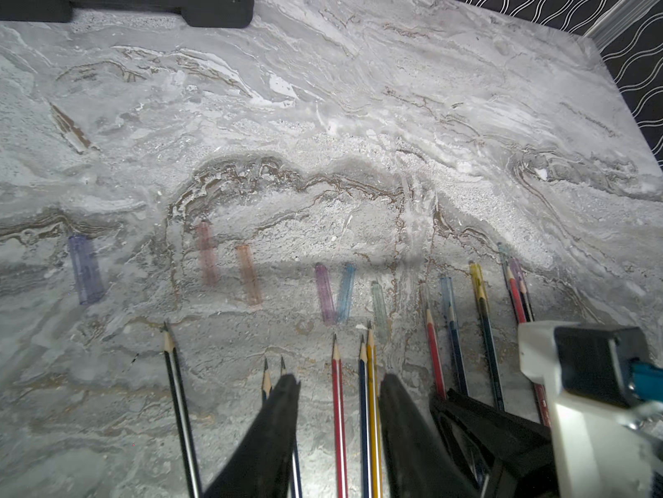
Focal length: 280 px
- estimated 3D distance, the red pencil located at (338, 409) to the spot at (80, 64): 34.1cm.
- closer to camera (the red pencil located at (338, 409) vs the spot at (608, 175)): The red pencil located at (338, 409).
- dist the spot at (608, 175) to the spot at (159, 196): 58.5cm.
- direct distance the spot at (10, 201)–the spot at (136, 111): 10.5cm.
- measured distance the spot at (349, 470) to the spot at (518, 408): 16.5cm.
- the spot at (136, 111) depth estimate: 23.9cm.
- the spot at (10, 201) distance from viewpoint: 19.8cm.
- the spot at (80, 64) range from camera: 23.8cm.
